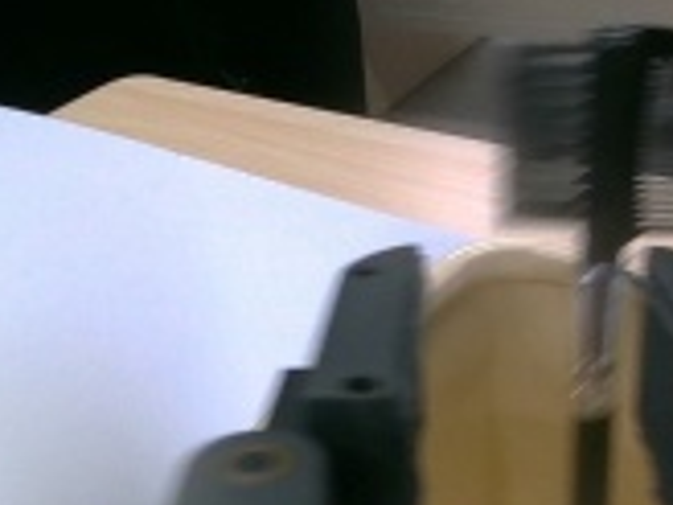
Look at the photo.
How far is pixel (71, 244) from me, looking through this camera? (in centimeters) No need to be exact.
43 cm
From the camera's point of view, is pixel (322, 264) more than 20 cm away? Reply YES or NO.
YES
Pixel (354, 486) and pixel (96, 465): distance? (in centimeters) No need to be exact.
24 cm
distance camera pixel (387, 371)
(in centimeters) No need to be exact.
8 cm
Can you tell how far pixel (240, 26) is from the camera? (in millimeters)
1315 mm
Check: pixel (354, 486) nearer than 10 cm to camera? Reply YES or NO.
YES
